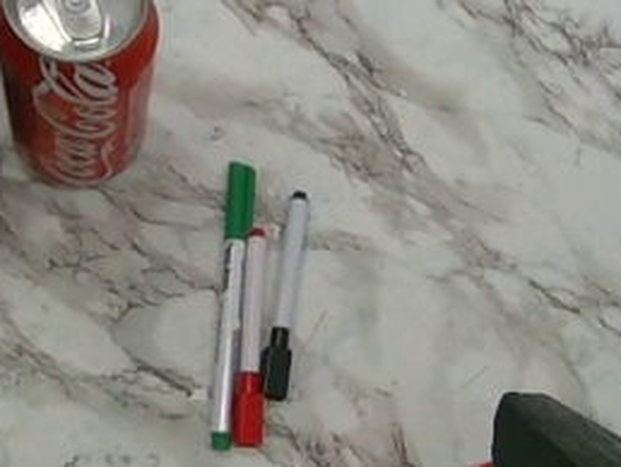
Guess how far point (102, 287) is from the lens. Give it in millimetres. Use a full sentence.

Seen from the camera, point (102, 287) lies at a depth of 441 mm.

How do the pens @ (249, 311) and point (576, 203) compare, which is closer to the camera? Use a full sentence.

Of the pens @ (249, 311) and point (576, 203), the camera is closer to the pens @ (249, 311).

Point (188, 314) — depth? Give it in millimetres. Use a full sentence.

The range from the camera to point (188, 314) is 446 mm.

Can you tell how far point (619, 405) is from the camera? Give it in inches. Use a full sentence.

Point (619, 405) appears at a camera distance of 18.9 in.

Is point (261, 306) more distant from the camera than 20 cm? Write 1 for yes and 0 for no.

1

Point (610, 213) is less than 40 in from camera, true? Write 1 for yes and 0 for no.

1

